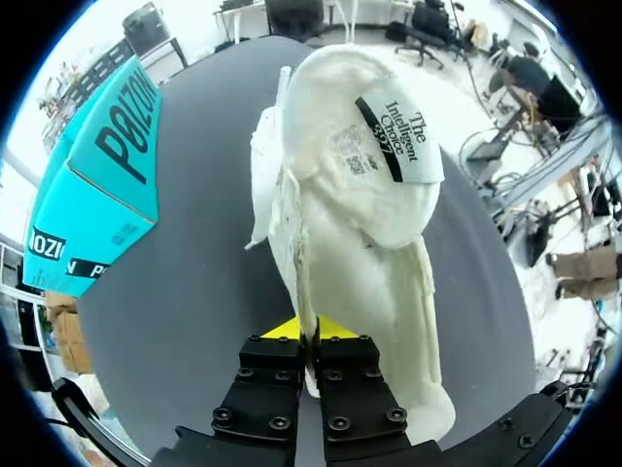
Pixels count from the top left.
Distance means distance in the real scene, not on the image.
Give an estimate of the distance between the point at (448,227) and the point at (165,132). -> 457 millimetres
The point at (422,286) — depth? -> 150 millimetres
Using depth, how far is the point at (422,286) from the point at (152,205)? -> 315 millimetres
